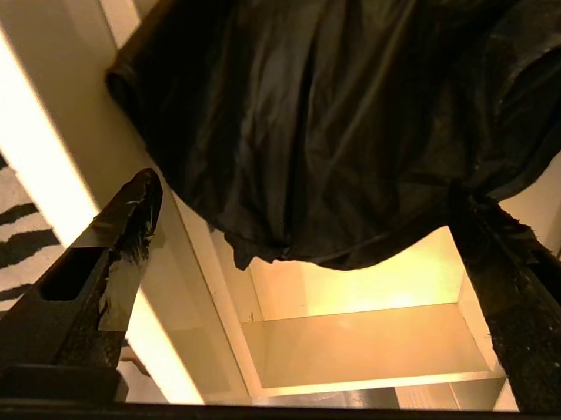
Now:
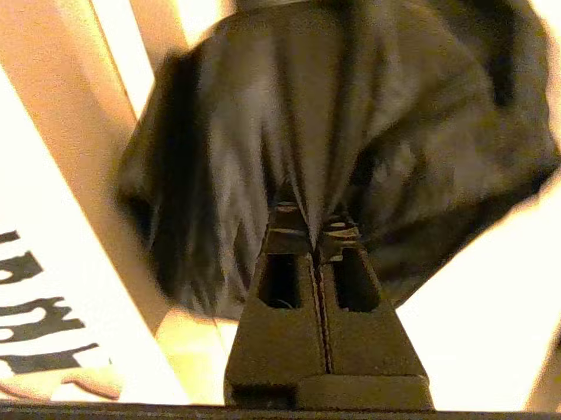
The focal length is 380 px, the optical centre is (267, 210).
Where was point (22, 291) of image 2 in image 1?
[8, 277]
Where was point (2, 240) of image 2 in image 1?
out of view
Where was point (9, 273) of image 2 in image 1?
out of view
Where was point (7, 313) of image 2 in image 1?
out of view
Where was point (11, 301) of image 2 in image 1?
out of view
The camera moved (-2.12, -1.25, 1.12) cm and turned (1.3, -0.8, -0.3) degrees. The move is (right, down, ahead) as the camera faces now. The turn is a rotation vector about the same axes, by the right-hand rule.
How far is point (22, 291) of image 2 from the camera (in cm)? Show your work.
Match in image 1: (8, 277)
Lens distortion: small
Without the rotation = (8, 277) rotated by (-1.3, 0.8, 0.3) degrees = (14, 284)
Parallax in x = 14 − 22 = -8 px, too small to triangulate
Depth ≈ 69.6 cm
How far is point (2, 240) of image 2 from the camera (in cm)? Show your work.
Match in image 1: out of view, so can't triangulate
Depth ≈ 62.4 cm
